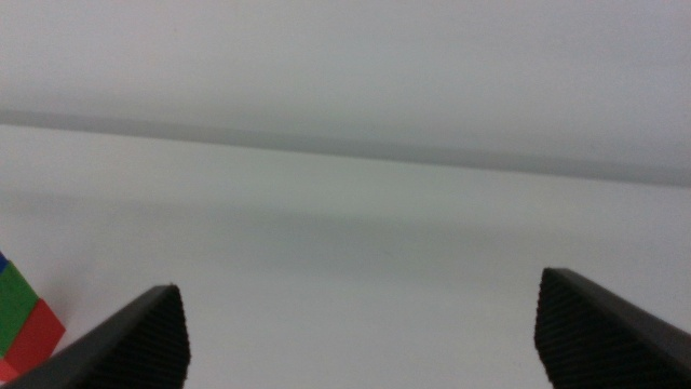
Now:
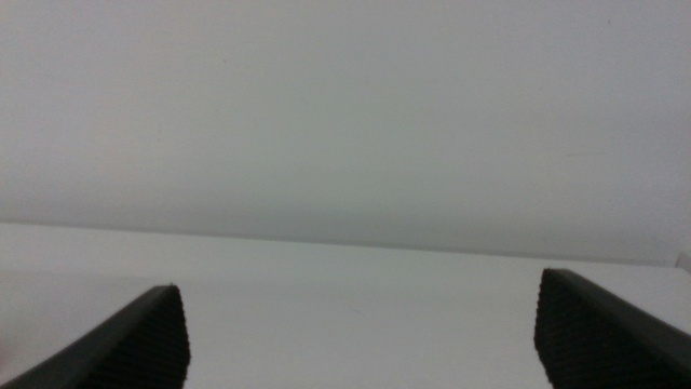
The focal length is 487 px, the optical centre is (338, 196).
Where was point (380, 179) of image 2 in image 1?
[426, 85]
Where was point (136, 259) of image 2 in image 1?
[178, 179]
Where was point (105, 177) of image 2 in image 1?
[134, 80]
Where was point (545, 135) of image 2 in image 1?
[625, 40]
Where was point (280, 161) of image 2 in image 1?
[315, 66]
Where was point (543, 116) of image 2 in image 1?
[627, 18]
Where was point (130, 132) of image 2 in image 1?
[151, 35]
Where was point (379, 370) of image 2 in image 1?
[411, 322]
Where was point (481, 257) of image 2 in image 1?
[526, 173]
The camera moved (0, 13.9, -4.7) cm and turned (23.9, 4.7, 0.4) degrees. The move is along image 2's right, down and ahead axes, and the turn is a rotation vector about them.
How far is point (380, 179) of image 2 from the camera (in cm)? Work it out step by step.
Match in image 1: (426, 85)
Lens distortion: small
With the camera's turn undone = (426, 85) rotated by (-23.9, -4.7, -0.4) degrees = (384, 291)
Disparity in y = 291 − 179 = 112 px
Pixels from centre = 291 − 196 = 95 px
Depth = (focal length × move down − pixels from centre × move ahead) / disparity = (487 × 13.9 − 95 × (-4.7)) / 112 = (6769.3 − (-446.5)) / 112 = 7215.8 / 112 = 64.4 cm
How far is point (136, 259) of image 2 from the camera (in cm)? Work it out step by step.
Match in image 1: (178, 179)
Lens distortion: small
With the camera's turn undone = (178, 179) rotated by (-23.9, -4.7, -0.4) degrees = (118, 396)
Disparity in y = 396 − 259 = 137 px
Pixels from centre = 396 − 196 = 200 px
Depth = (focal length × move down − pixels from centre × move ahead) / disparity = (487 × 13.9 − 200 × (-4.7)) / 137 = (6769.3 − (-940)) / 137 = 7709.3 / 137 = 56.3 cm
